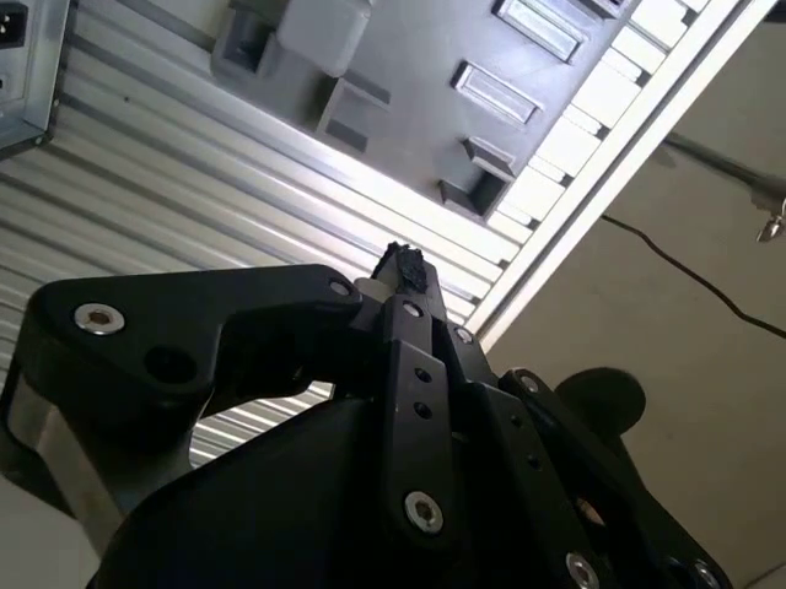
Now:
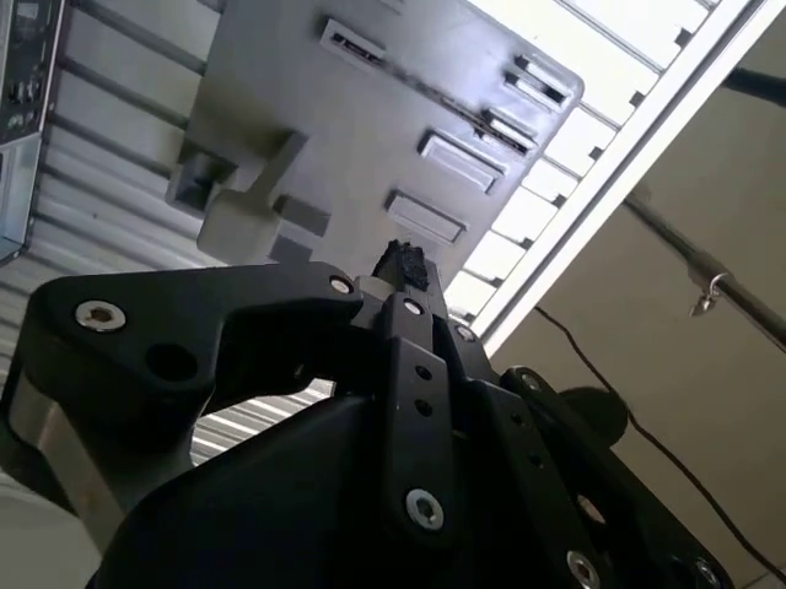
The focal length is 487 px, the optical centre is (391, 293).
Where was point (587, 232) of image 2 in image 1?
[671, 120]
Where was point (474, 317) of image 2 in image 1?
[538, 224]
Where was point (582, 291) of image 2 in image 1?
[602, 264]
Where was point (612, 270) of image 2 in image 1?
[633, 242]
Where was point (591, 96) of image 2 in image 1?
out of view
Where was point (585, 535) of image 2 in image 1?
on the gripper
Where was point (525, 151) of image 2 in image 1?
[613, 13]
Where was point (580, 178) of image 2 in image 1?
[668, 53]
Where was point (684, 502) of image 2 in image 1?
[700, 487]
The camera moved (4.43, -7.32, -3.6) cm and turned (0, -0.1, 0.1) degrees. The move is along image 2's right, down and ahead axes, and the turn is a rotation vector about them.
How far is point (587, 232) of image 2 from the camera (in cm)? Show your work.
Same point in image 1: (671, 120)
Lens distortion: small
With the camera's turn undone = (671, 120) rotated by (0, 0.1, -0.1) degrees = (672, 119)
Shift in y = 119 − 232 = -113 px
Pixels from centre = 119 − 293 = -174 px
Depth = (focal length × move down − pixels from centre × move ahead) ÷ shift = (487 × (-7.32) − (-174) × (-3.6)) ÷ (-113) = (-3564.84 − 626.4) ÷ (-113) = -4191.24 ÷ (-113) = 37.1 cm
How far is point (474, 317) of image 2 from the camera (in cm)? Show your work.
Same point in image 1: (538, 224)
Lens distortion: small
With the camera's turn undone = (538, 224) rotated by (0, 0.1, -0.1) degrees = (539, 224)
Shift in y = 224 − 317 = -93 px
Pixels from centre = 224 − 293 = -69 px
Depth = (focal length × move down − pixels from centre × move ahead) ÷ shift = (487 × (-7.32) − (-69) × (-3.6)) ÷ (-93) = (-3564.84 − 248.4) ÷ (-93) = -3813.24 ÷ (-93) = 41.0 cm
